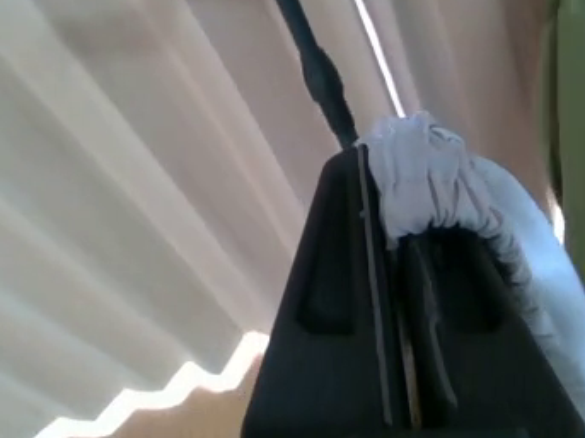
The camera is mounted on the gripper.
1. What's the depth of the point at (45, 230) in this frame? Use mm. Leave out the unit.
953
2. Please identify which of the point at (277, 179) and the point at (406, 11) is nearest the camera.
point at (406, 11)
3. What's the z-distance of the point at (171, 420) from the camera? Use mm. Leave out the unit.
1374
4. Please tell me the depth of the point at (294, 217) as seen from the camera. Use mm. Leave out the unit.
1051
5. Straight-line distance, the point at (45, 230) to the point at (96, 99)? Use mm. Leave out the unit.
273
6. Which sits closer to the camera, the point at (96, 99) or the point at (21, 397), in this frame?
point at (96, 99)
